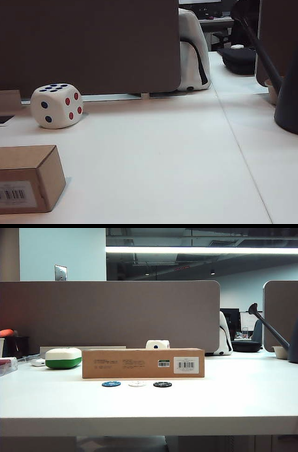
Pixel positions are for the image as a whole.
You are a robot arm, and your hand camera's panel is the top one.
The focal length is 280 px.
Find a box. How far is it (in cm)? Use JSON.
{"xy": [15, 178], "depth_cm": 34.5}
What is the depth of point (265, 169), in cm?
43.4
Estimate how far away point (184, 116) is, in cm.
65.1
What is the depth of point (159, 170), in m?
0.446
